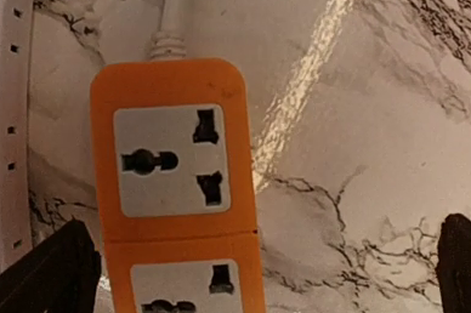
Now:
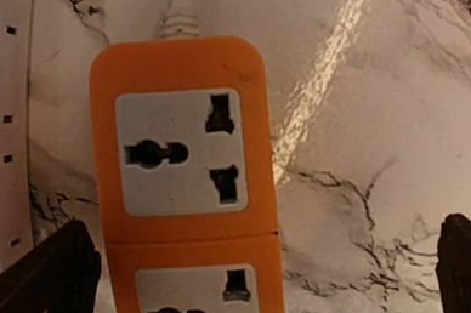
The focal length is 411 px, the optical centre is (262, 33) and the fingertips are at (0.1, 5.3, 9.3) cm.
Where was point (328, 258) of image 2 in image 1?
[303, 257]
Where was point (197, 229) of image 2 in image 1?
[186, 229]
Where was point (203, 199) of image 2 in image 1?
[191, 202]
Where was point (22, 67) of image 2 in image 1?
[23, 82]
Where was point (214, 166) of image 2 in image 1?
[200, 173]
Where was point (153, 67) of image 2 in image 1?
[147, 85]
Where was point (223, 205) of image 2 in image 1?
[209, 207]
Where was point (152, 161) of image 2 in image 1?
[145, 168]
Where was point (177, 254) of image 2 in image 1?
[169, 250]
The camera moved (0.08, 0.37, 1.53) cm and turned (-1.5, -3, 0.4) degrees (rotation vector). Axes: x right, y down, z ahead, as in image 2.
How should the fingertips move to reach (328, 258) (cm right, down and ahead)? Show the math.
Match in image 1: (303, 257)
Lens distortion: large, but it mostly cancels out here
With the camera's turn undone = (303, 257) rotated by (1.5, 3, -0.4) degrees = (326, 244)
Shift in y = 244 - 258 = -14 px
Pixels from centre = 244 - 33 = 211 px
Depth = (focal length × move down - pixels from centre × move ahead) / shift = (411 × 0.37 - 211 × 1.53) / (-14) = (152.07 - 322.83) / (-14) = -170.76 / (-14) = 12.2 cm
Right of the camera ≈ 2.2 cm
Down from the camera ≈ 7.5 cm
Offset = (right, down, depth) - fingertips = (2.2, 7.5, 12.2) - (0.1, 5.3, 9.3) = (2.1, 2.2, 2.9) cm
Would the fingertips close on that exact spot? no
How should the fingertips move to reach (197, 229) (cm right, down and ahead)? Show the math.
Match in image 1: (186, 229)
Lens distortion: too large to triangulate
Depth ≈ 9.9 cm
Right of the camera ≈ -1.7 cm
Down from the camera ≈ 5.1 cm
Offset = (right, down, depth) - fingertips = (-1.7, 5.1, 9.9) - (0.1, 5.3, 9.3) = (-1.8, -0.2, 0.6) cm
Would the fingertips close on that exact spot? maybe
